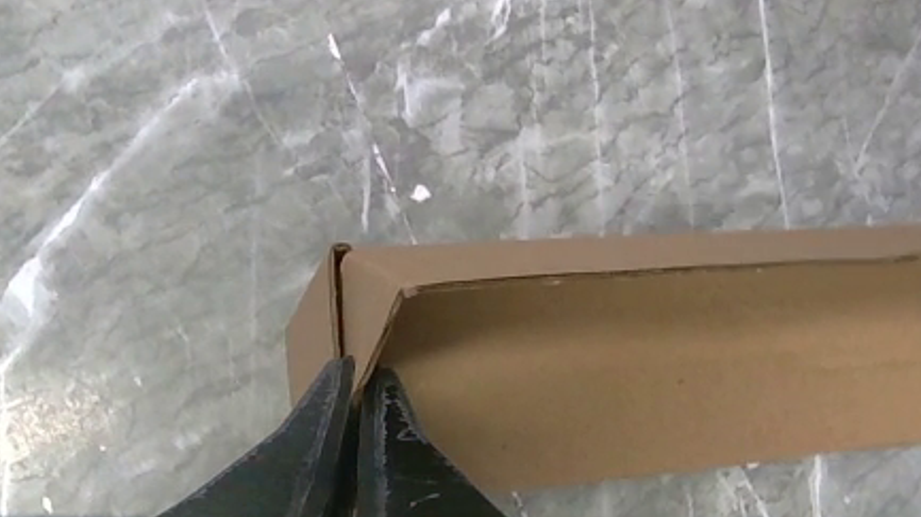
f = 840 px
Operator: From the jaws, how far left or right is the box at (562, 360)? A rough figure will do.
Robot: 4 centimetres right
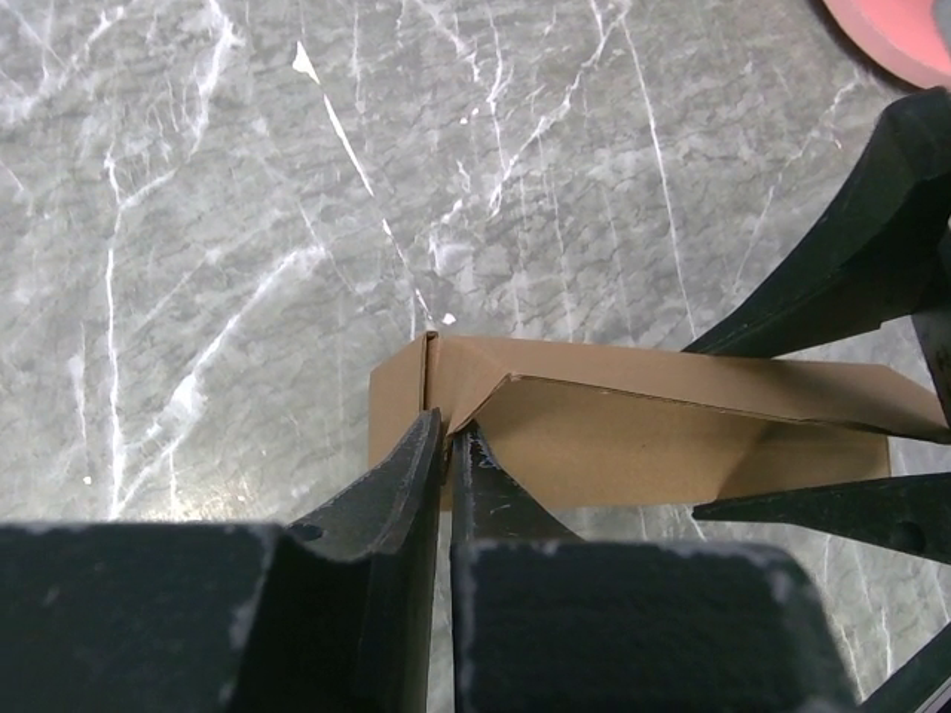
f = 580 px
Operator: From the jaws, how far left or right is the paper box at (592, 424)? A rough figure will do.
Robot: 4 centimetres right
